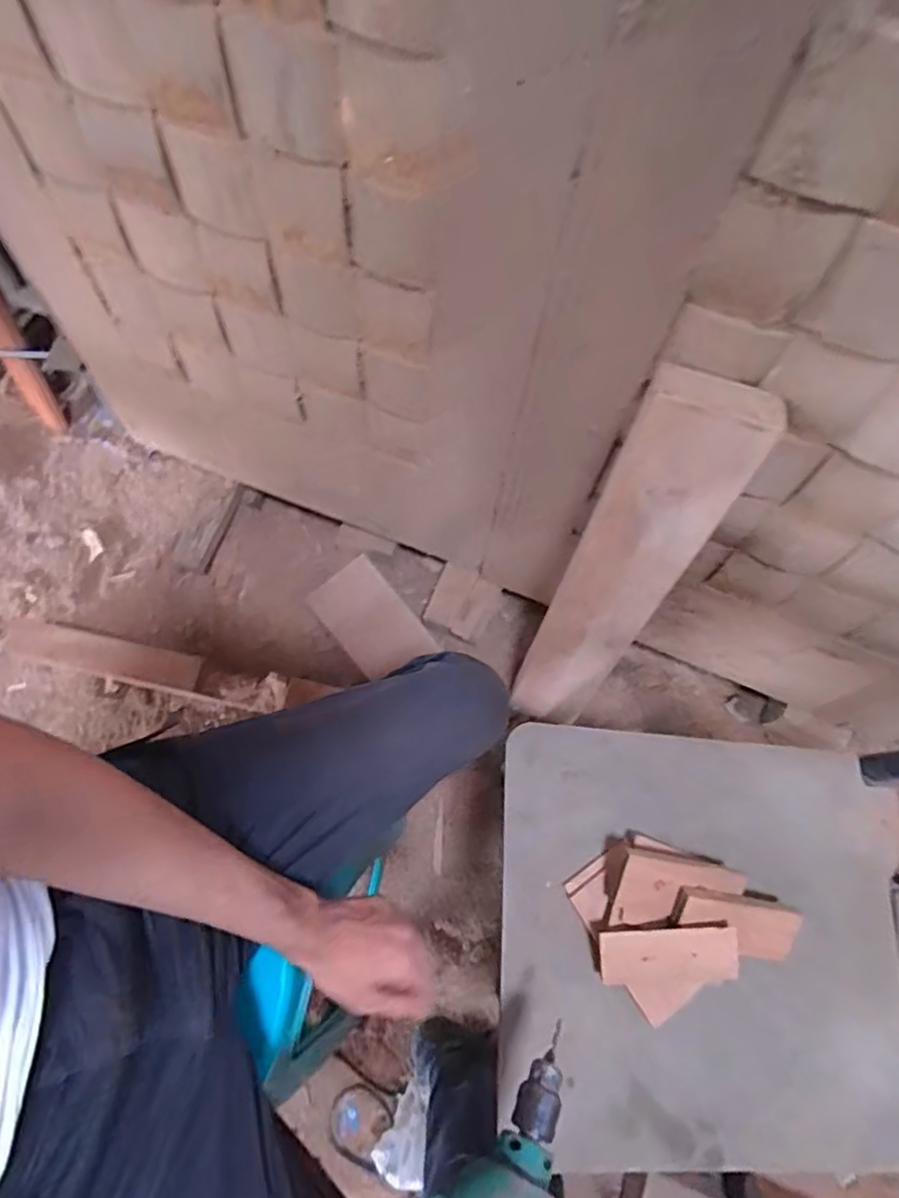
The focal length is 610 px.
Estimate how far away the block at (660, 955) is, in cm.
56.0
